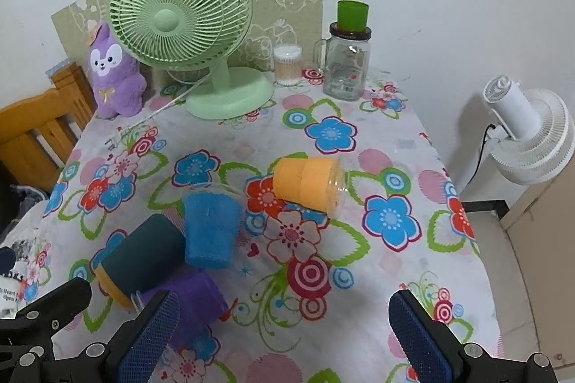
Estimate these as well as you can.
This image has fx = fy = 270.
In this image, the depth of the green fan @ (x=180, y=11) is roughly 0.253 meters.
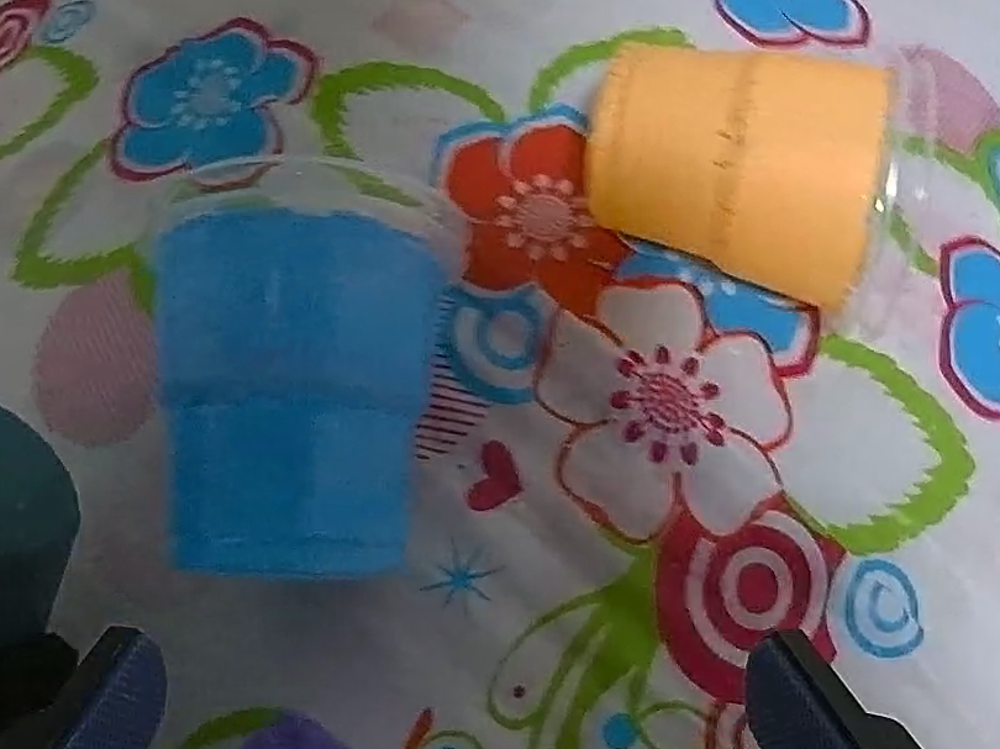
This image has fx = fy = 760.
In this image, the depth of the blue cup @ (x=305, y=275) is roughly 0.142 meters.
